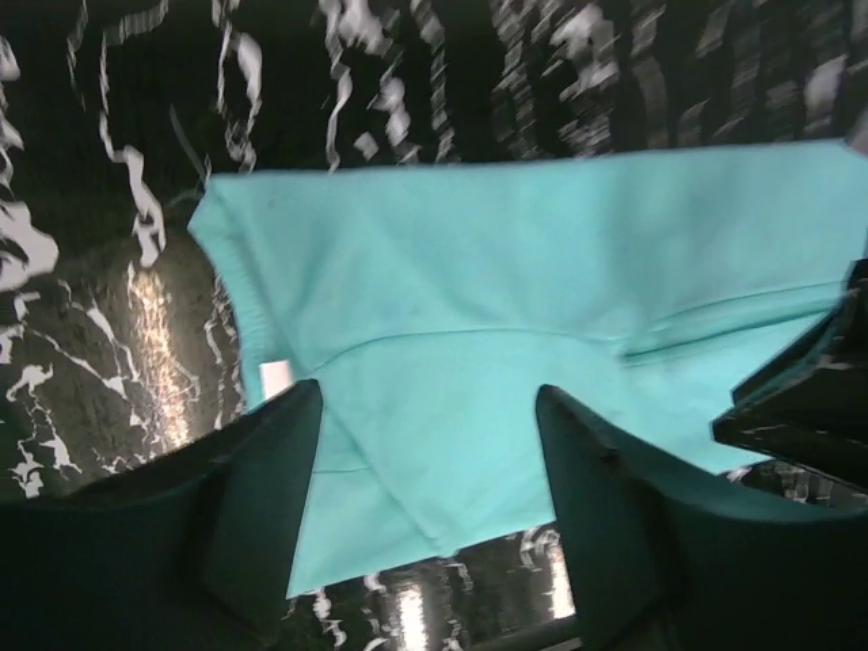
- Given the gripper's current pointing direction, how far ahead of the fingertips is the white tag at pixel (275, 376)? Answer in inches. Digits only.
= 3.0
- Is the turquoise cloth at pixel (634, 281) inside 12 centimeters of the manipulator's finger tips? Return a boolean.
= False
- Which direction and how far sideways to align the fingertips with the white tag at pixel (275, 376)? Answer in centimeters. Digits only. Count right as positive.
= -8.1
